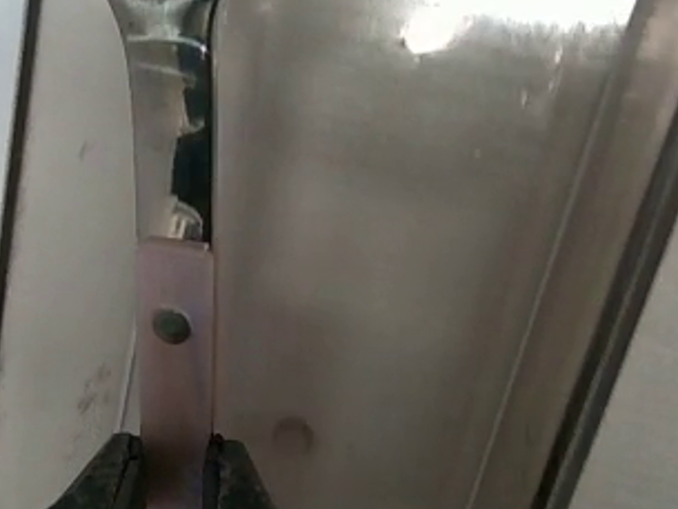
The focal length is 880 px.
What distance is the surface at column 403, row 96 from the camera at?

161 millimetres

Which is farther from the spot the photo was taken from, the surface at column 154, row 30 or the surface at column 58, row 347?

the surface at column 58, row 347

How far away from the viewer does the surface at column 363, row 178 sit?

165 millimetres

